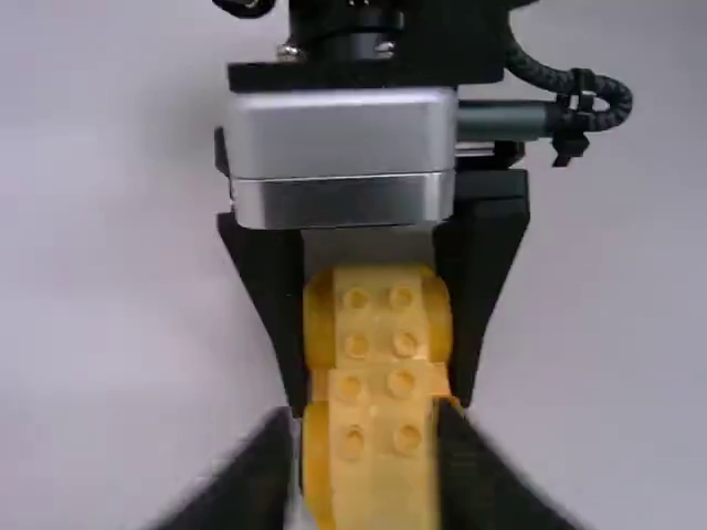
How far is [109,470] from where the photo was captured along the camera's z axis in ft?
0.540

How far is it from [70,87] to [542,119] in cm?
26.9

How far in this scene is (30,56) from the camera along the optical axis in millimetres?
264

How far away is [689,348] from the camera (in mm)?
193

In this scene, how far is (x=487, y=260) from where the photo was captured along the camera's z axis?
5.53 inches

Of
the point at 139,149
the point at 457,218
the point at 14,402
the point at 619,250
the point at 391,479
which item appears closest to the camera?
the point at 391,479

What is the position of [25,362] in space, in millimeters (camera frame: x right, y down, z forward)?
(-144, 40, 182)

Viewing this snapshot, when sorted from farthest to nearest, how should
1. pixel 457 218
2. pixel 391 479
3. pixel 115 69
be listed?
pixel 115 69, pixel 457 218, pixel 391 479

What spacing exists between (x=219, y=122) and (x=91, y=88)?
84 mm

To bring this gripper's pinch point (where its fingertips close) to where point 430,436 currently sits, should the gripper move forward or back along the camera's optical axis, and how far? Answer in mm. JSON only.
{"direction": "forward", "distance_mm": 30}

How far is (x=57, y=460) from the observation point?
0.543ft

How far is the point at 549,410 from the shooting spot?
17.9cm

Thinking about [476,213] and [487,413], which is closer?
[476,213]

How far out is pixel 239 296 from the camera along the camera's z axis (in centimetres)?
19.8

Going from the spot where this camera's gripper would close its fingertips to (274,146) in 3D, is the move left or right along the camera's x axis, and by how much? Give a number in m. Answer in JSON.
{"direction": "left", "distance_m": 0.020}

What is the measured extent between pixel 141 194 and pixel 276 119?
158 millimetres

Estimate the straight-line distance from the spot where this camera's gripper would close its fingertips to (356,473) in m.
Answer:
0.039

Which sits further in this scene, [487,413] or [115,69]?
[115,69]

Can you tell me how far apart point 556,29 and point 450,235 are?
21.8cm

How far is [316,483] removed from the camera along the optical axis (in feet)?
0.437

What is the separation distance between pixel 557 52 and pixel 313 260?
215mm

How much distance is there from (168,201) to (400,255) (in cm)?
12.2

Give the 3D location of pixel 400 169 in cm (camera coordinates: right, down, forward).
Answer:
(0.9, -2.3, 9.9)

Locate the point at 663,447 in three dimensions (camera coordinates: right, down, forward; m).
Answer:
(0.122, 0.073, 0.174)

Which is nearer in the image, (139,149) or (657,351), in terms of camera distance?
(657,351)

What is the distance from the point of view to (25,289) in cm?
19.7

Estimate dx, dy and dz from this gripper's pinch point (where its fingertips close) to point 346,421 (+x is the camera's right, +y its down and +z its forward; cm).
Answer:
(-0.6, 1.2, 3.5)
